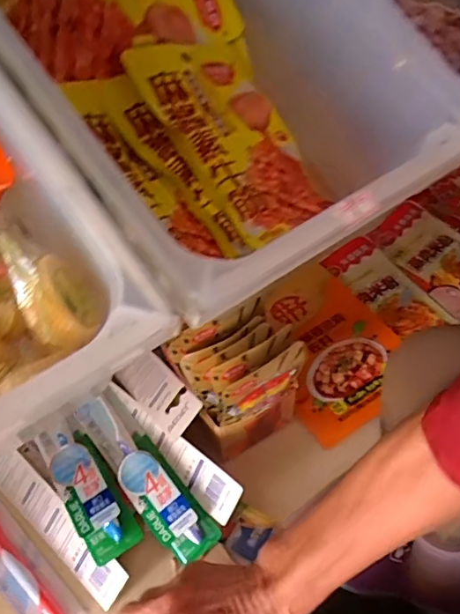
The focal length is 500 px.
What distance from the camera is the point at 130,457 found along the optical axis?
0.417 metres

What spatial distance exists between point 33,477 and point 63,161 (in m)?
0.305

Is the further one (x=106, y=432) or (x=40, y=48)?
(x=106, y=432)

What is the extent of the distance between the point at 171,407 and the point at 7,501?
17.4 cm

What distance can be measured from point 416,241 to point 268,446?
0.359 meters

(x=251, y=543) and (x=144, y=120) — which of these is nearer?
(x=144, y=120)

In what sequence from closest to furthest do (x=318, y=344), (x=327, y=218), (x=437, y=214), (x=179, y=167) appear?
1. (x=327, y=218)
2. (x=179, y=167)
3. (x=318, y=344)
4. (x=437, y=214)

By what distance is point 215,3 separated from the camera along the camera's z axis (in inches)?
15.45

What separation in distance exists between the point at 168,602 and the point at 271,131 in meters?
0.329

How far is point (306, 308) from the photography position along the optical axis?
1.871 ft

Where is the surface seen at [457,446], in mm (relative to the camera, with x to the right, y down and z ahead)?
(123, 75, 260)

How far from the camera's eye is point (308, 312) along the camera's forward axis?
56.8 centimetres

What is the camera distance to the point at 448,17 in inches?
16.45

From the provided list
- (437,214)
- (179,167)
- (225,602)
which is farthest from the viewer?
(437,214)

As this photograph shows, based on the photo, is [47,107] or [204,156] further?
[204,156]

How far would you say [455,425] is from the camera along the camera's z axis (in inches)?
10.23

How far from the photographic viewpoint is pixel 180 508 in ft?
1.291

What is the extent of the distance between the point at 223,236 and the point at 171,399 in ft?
0.522

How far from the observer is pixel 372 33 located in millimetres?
306

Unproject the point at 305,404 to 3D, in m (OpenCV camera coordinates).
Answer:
(0.077, 0.100, 0.502)

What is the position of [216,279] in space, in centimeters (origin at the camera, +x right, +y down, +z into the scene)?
(-0.6, -1.2, 23.8)

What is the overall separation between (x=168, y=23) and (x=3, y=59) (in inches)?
5.81

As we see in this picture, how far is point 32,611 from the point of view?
387mm
